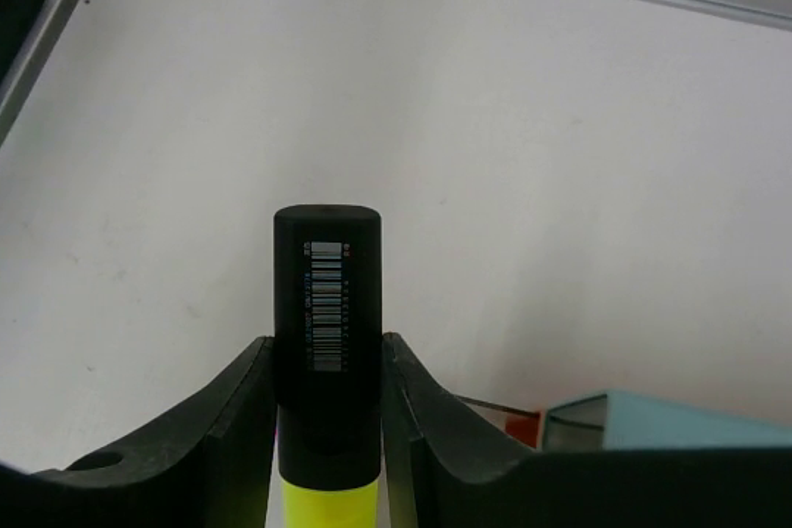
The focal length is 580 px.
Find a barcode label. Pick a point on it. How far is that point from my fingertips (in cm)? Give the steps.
Where the fingertips would meet: pixel (330, 350), depth ≈ 14.9 cm
Barcode label: pixel (326, 321), depth ≈ 13.3 cm
Forward = object depth - fingertip depth = 13.3 - 14.9 = -1.6 cm
Right of the fingertips ≈ 0.0 cm
Down from the fingertips ≈ -0.9 cm
Distance = sqrt(forward^2 + right^2 + down^2) = sqrt((-1.6)^2 + 0.0^2 + (-0.9)^2) = 1.8 cm
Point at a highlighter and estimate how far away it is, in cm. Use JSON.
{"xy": [326, 244], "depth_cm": 12.8}
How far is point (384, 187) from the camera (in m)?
0.348
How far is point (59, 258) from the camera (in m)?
0.343
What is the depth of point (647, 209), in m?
0.337
